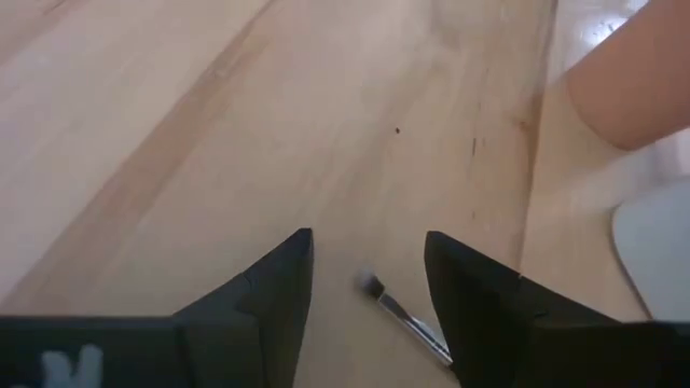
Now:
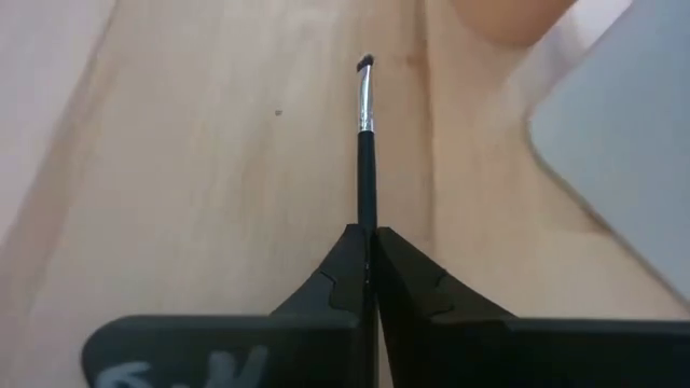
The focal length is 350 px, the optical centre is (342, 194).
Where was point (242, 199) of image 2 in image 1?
[348, 197]
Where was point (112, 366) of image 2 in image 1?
on the gripper
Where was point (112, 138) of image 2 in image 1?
[248, 99]
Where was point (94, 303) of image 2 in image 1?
[190, 246]
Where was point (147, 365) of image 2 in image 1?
on the gripper
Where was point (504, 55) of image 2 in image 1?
[605, 149]
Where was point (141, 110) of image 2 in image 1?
[280, 83]
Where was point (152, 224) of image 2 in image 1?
[262, 191]
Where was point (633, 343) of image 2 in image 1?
on the gripper
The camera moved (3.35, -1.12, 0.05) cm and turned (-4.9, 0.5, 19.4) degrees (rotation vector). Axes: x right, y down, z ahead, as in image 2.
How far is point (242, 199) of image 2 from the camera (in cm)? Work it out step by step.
In image 1: (348, 197)
Lens distortion: small
Corrected for the turn = (348, 197) rotated by (4.9, -0.5, -19.4) degrees = (341, 166)
Parallax in x = 341 - 242 = 99 px
Pixels from centre = 341 - 342 = -1 px
Depth = (focal length · move right - pixels from centre · move ahead) / parallax = (350 · 3.35 - (-1) · 0.05) / 99 = (1172.5 - (-0.05)) / 99 = 1172.55 / 99 = 11.8 cm
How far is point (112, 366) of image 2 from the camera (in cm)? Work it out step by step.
In image 1: it moves with the camera, so can't triangulate
Depth by eye ≈ 3.6 cm
